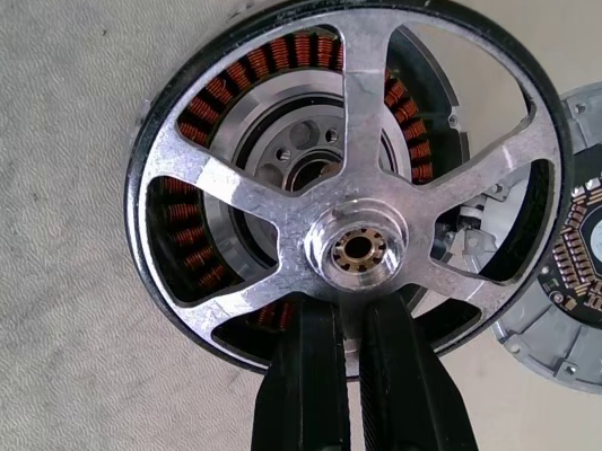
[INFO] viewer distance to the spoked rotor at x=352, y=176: 7.7 centimetres
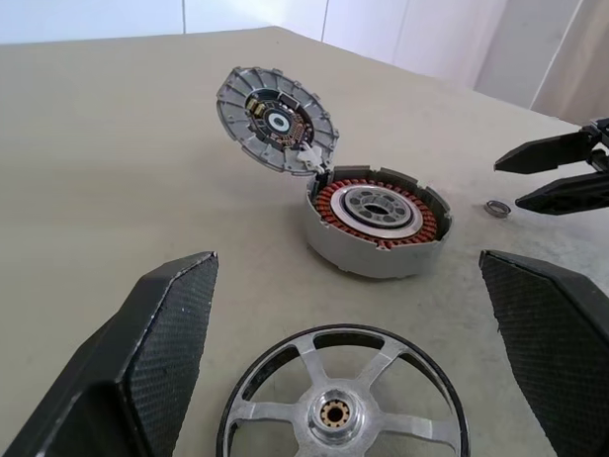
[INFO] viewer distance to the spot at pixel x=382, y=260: 21.7 centimetres
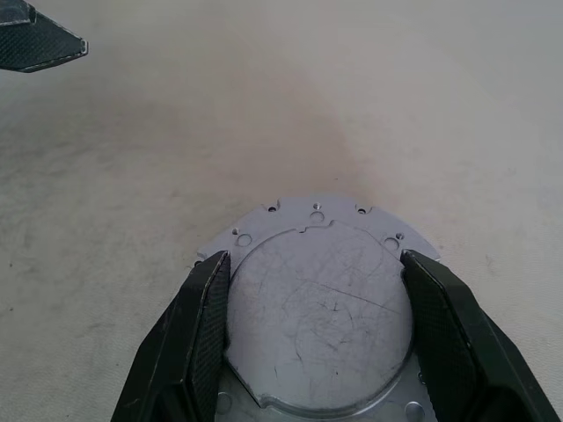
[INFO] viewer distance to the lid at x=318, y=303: 9.3 centimetres
